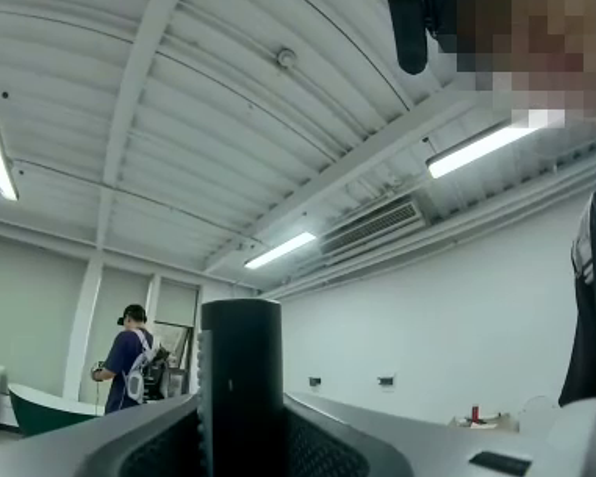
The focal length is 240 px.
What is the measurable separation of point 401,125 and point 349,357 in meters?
2.87

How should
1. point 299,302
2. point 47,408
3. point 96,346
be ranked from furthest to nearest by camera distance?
point 299,302 > point 96,346 > point 47,408

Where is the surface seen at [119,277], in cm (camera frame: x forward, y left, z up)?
(288.1, 268.3, -52.4)

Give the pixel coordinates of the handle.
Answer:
[240,408]

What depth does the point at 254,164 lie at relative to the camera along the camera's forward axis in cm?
208.7

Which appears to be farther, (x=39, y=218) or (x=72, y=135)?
(x=39, y=218)

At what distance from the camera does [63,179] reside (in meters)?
1.70

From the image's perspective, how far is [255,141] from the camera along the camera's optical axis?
73.77 inches

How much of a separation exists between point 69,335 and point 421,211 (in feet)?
15.33

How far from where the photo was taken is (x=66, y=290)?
2181 millimetres

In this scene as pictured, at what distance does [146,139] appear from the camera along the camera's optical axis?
1659 mm

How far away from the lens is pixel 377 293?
3.24 m

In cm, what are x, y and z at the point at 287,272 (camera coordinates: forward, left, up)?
(407.0, 17.9, -59.1)

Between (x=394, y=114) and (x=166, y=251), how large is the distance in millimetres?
3355

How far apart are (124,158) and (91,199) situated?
87.0cm

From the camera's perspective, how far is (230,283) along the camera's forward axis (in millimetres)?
4159

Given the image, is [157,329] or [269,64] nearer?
[269,64]

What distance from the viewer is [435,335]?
2.52m
